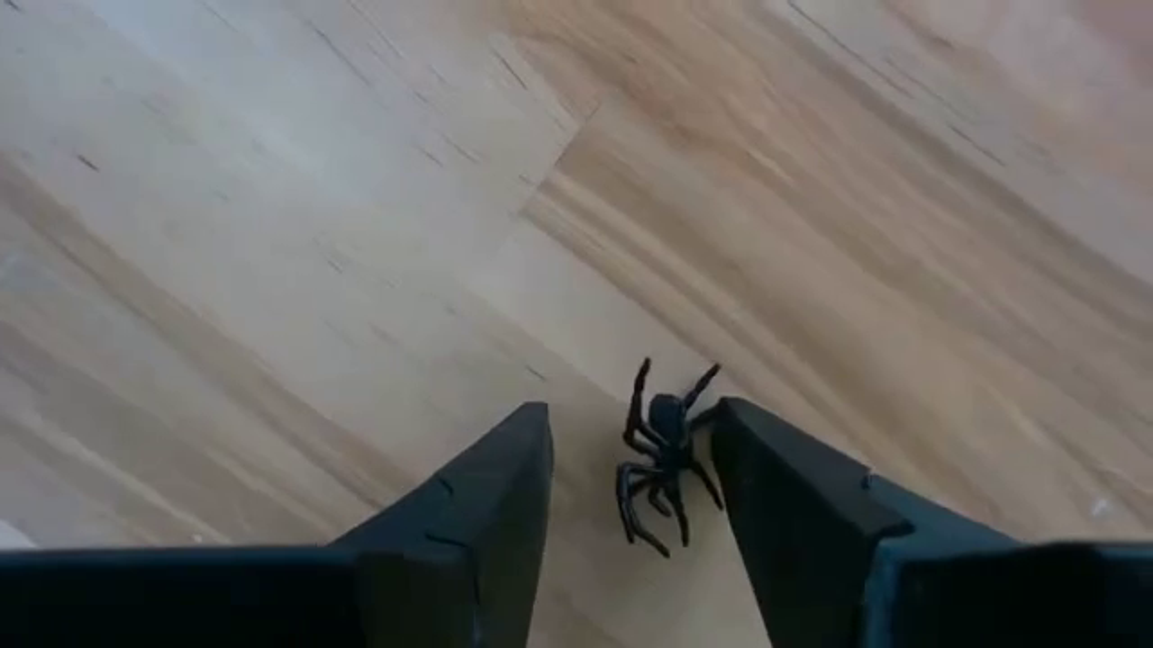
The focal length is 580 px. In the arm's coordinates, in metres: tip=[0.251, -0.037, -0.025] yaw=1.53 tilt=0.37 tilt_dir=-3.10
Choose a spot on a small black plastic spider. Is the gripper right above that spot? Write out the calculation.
Small black plastic spider: pixel (667, 431)
Where the gripper would land: (644, 423)
Gap right in the image ≈ 0.003 m
Gap up in the image ≈ 0.001 m
Image right, in the arm's axes = (cos(yaw), sin(yaw)) = (cos(1.53), sin(1.53)) = (0.041, 0.999)
Image up, in the arm's axes = (-sin(yaw), cos(yaw)) = (-0.999, 0.041)
Move = gap right × image right + gap up × image up = 0.003 × (0.041, 0.999) + 0.001 × (-0.999, 0.041) = (-0.001, 0.003) m
New position = tip + move = (0.251, -0.037) + (-0.001, 0.003) = (0.250, -0.034) m
Distance to move = √((-0.001)² + 0.003²) = 0.003 m
Lined up (within 0.02 m)? 0.003 < 0.02, so yes
